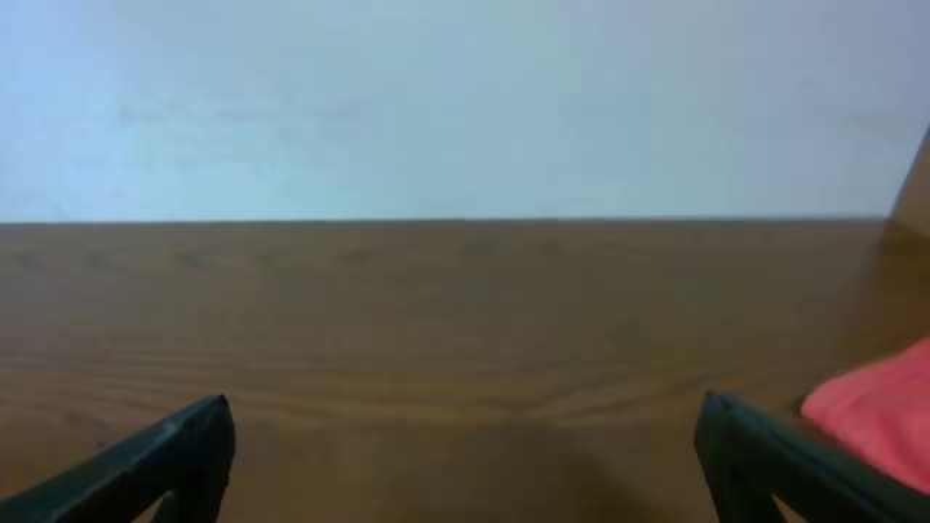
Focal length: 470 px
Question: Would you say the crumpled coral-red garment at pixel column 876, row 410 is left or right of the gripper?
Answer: Right for the crumpled coral-red garment at pixel column 876, row 410.

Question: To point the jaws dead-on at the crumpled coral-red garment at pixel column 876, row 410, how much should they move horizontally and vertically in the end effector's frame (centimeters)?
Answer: The gripper should go 27.7 cm right and 15.0 cm down.

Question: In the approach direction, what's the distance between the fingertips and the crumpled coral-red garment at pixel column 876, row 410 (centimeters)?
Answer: 17.3 cm more.

